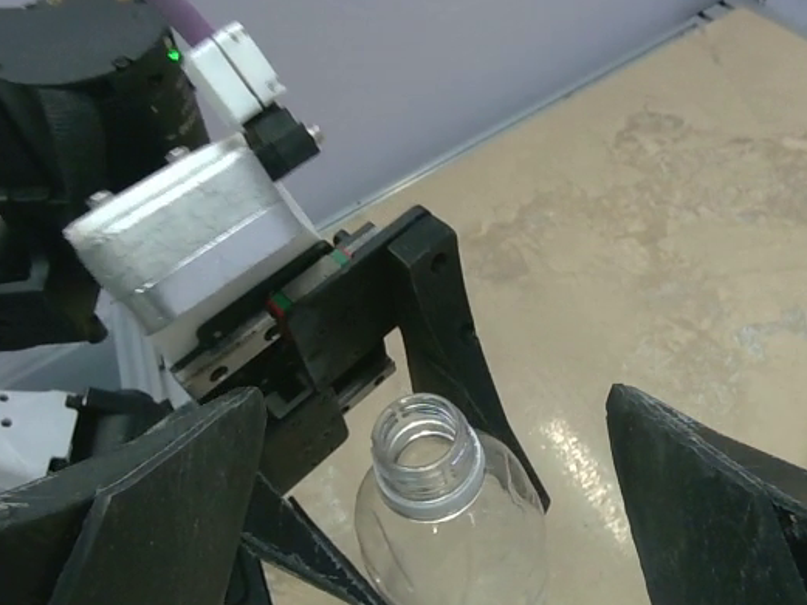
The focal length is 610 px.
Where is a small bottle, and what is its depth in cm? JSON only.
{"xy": [448, 519], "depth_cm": 17.3}
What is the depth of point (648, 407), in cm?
12.4
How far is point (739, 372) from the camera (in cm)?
45.6
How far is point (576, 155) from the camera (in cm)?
62.5
